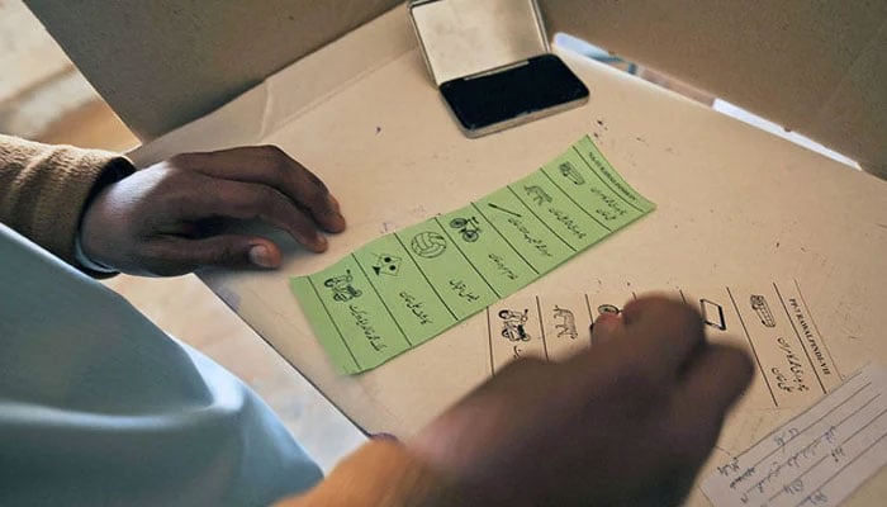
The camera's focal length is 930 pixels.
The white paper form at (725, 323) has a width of 7.6 cm.
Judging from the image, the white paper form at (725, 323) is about 19.4 cm long.
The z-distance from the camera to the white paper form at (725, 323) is 52.8 cm.
